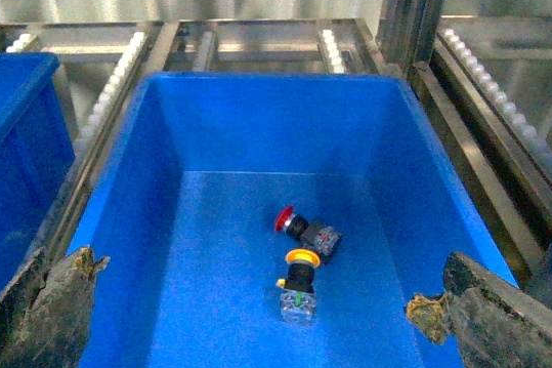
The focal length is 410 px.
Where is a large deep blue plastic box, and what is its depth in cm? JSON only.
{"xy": [215, 150], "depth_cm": 60.9}
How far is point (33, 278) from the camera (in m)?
0.083
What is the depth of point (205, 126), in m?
0.584
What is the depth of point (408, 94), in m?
0.503
